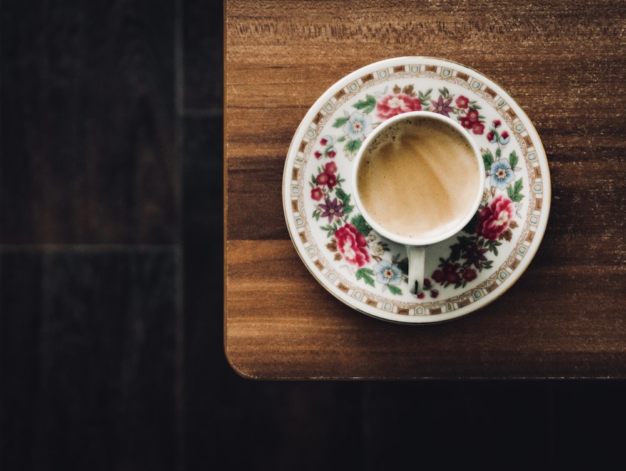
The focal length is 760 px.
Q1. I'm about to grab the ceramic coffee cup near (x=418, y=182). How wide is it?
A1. That'd be about 5.8 centimetres.

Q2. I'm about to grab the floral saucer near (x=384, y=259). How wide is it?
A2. That'd be about 11.9 centimetres.

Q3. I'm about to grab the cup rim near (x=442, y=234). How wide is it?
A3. That'd be about 5.8 centimetres.

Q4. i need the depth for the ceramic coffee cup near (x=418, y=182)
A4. Maybe 33.7 centimetres.

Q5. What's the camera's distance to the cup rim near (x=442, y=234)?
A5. That's 32.8 centimetres.

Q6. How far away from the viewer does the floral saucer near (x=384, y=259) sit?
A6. It's about 34.3 centimetres away.

